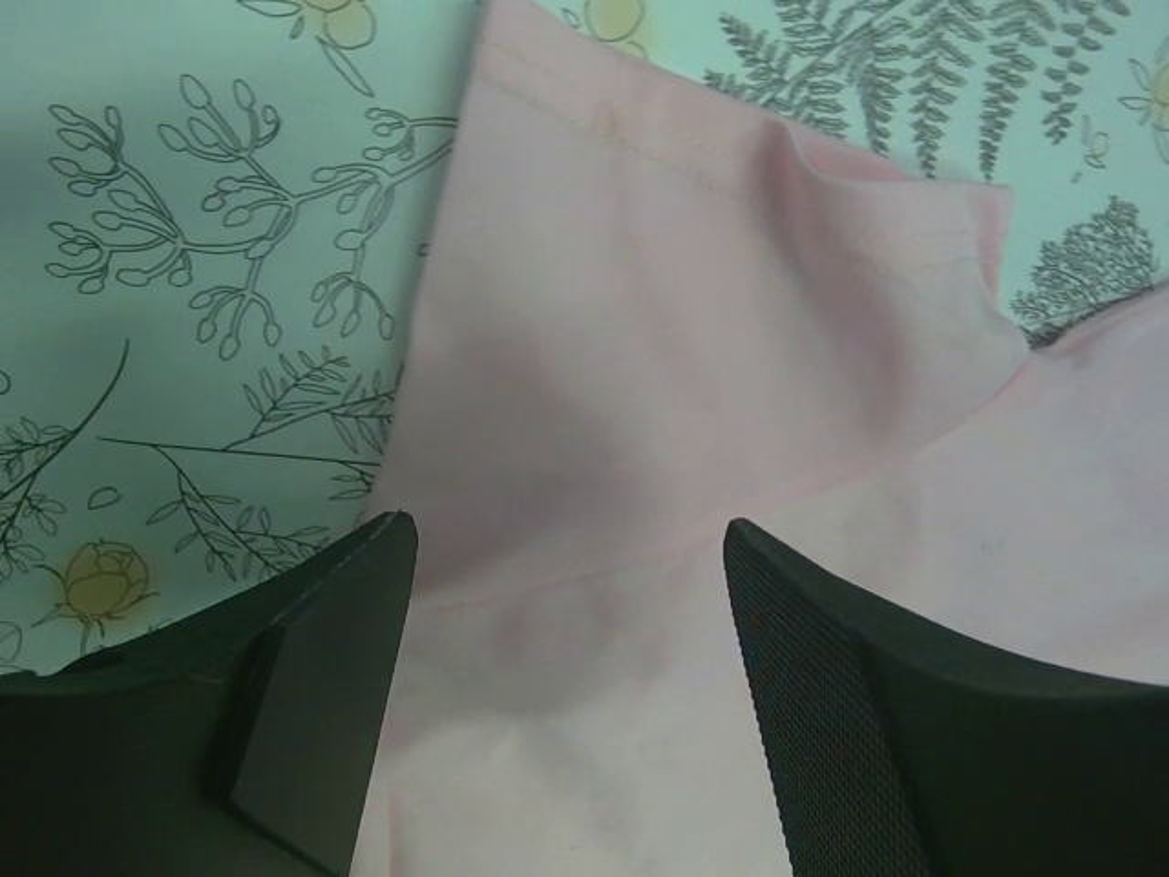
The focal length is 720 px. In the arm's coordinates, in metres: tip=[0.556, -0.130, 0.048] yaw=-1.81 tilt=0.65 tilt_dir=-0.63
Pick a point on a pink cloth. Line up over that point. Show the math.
Pink cloth: at (700, 315)
Going straight down, the gripper lands at: (532, 487)
Gap right in the image ~ 0.042 m
Gap up in the image ~ 0.040 m
Image right, in the arm's axes = (cos(yaw), sin(yaw)) = (cos(-1.81), sin(-1.81)) = (-0.237, -0.972)
Image up, in the arm's axes = (-sin(yaw), cos(yaw)) = (0.972, -0.237)
Move = gap right * image right + gap up * image up = 0.042 * (-0.237, -0.972) + 0.040 * (0.972, -0.237) = (0.029, -0.050) m
New position = tip + move = (0.556, -0.130) + (0.029, -0.050) = (0.585, -0.180) m
Length of the move = sqrt(0.029**2 + (-0.050)**2) = 0.058 m
Lined up to begin with (within 0.02 m)? 0.058 >= 0.02, so no
